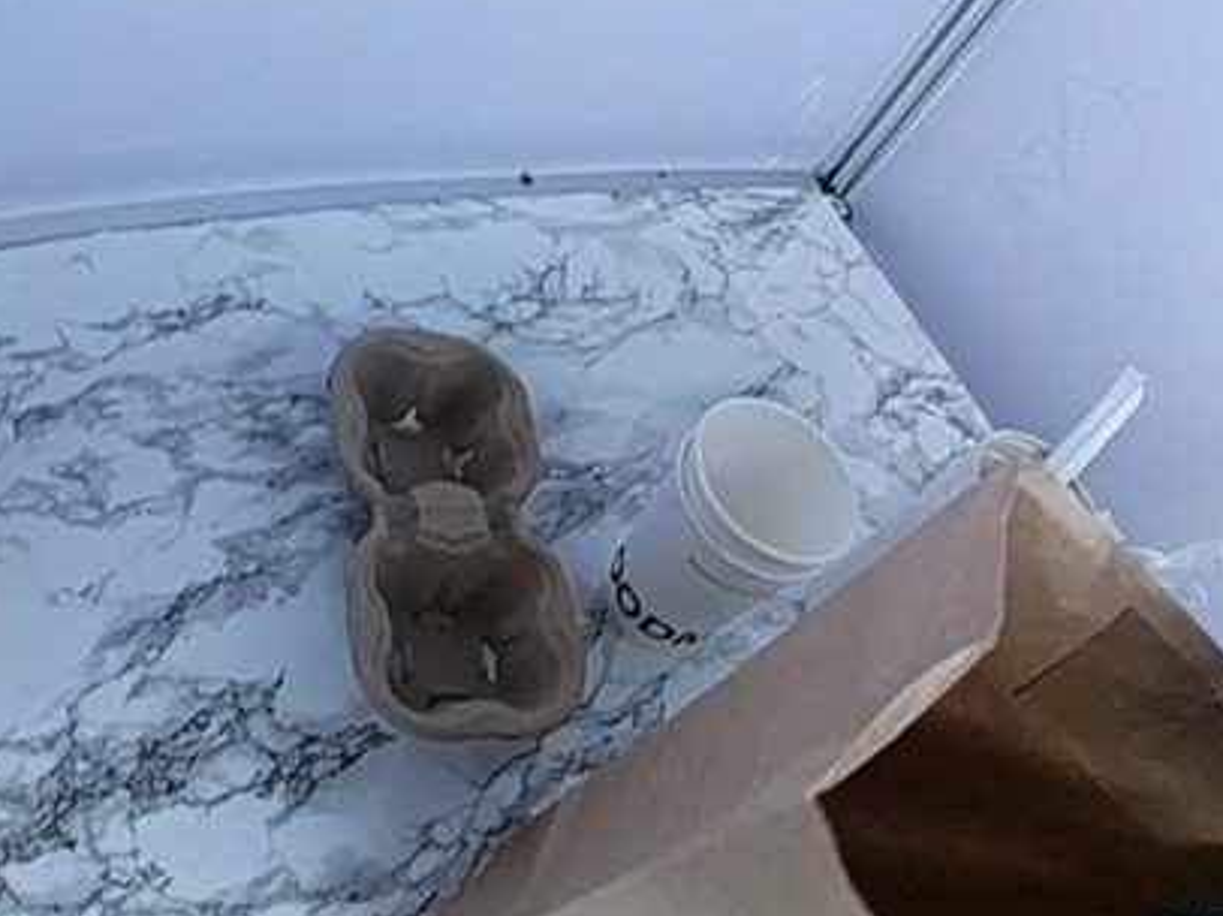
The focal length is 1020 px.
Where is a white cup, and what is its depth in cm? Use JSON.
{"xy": [751, 516], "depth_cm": 44.4}
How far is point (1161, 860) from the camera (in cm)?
24.7
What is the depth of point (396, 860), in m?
0.406
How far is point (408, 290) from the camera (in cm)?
59.3
